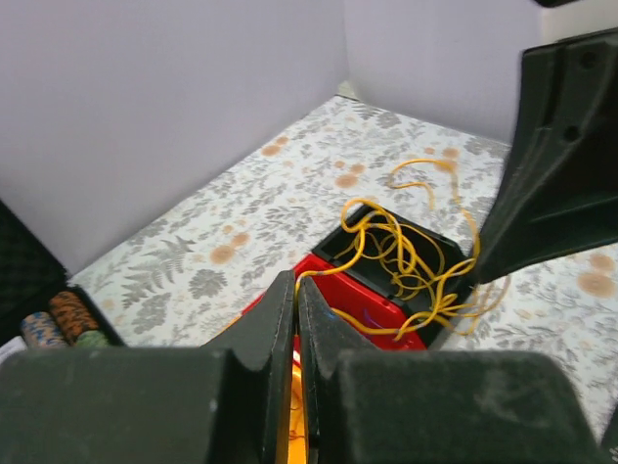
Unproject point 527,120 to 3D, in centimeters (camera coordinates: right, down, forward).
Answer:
(11.6, -5.9, 20.5)

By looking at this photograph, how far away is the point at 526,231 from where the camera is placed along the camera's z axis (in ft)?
0.65

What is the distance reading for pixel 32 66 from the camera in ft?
1.59

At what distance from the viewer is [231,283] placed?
58.4 centimetres

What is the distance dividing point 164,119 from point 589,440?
70.9 cm

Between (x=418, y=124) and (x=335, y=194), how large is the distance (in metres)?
0.27

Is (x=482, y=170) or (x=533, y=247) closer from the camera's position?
(x=533, y=247)

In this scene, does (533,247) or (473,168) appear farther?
(473,168)

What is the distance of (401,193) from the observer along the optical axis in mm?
670

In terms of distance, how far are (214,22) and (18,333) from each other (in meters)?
0.58

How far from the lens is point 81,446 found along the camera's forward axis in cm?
2.8

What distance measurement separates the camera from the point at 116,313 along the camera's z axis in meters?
0.57

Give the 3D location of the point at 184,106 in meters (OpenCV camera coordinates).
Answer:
(-0.220, -0.221, 0.670)

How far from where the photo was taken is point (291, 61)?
816 mm

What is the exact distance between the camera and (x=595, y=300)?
18.98 inches

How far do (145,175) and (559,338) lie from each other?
0.66 meters

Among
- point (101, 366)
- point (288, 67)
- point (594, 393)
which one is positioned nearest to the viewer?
point (101, 366)

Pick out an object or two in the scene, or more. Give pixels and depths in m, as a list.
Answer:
- red bin (359, 292): 0.448 m
